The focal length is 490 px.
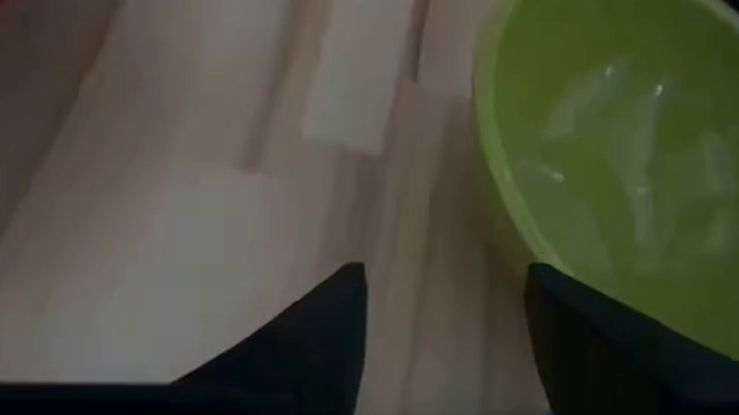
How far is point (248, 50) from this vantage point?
9.65 inches

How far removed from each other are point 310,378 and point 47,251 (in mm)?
170

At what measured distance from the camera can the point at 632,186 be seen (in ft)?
0.78

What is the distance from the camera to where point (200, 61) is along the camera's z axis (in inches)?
9.31

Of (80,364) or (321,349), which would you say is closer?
(321,349)

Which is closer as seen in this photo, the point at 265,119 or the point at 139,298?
the point at 139,298

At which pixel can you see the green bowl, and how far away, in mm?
(665, 168), 233 mm

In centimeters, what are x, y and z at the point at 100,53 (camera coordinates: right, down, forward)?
(-12.1, -7.0, 22.5)

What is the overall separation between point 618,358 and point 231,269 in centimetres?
16.6

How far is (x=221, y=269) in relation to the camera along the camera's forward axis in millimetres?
204

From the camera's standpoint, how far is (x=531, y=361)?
22.2 cm

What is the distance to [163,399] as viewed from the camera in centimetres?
3.6

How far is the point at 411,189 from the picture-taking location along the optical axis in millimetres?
239

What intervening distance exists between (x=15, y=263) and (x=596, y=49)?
0.855ft

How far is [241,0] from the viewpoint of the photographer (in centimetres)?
25.5

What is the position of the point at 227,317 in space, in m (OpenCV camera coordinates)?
(-0.056, 0.044, 0.198)

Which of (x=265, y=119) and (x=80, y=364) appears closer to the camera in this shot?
(x=80, y=364)

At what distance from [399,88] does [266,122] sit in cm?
7.4
